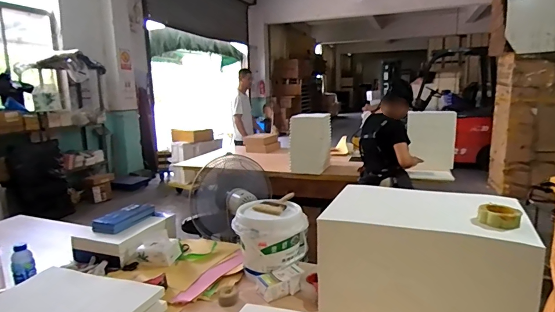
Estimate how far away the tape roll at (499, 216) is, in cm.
66.7
